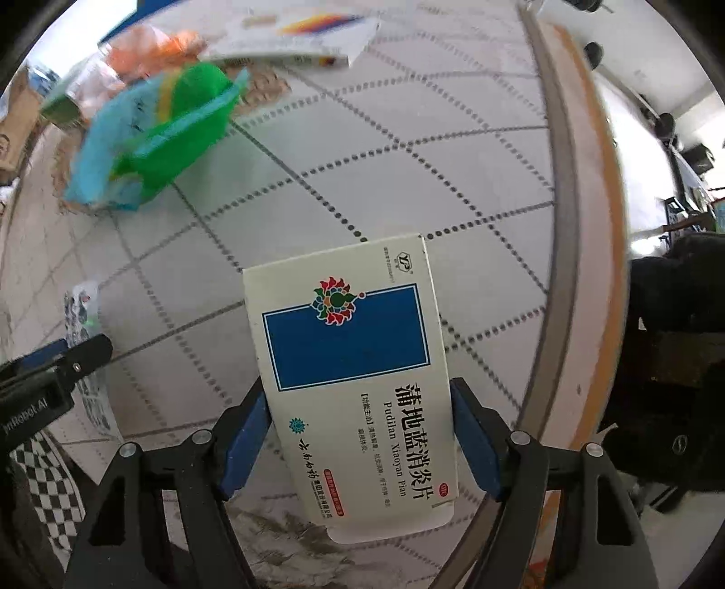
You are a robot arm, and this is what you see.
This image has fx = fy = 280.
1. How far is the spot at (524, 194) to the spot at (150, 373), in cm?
23 centimetres.
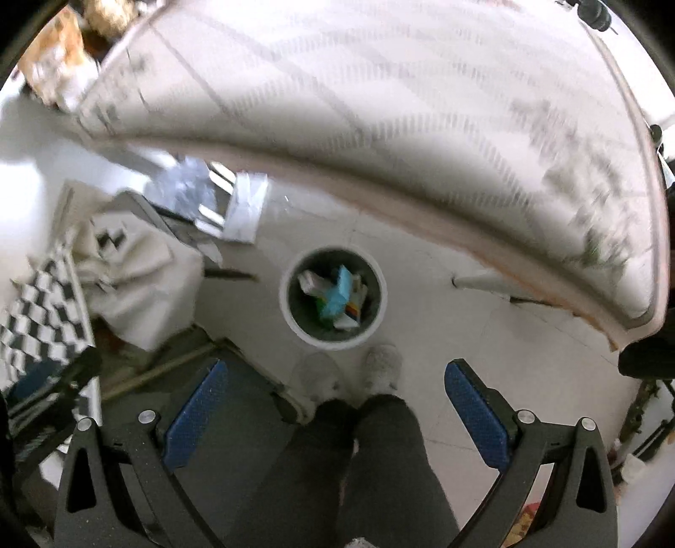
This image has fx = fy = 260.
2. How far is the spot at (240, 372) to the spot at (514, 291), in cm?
82 centimetres.
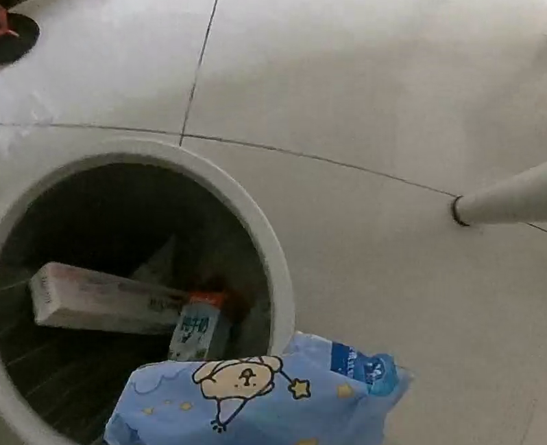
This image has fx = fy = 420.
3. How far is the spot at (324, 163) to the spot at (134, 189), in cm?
28 centimetres.
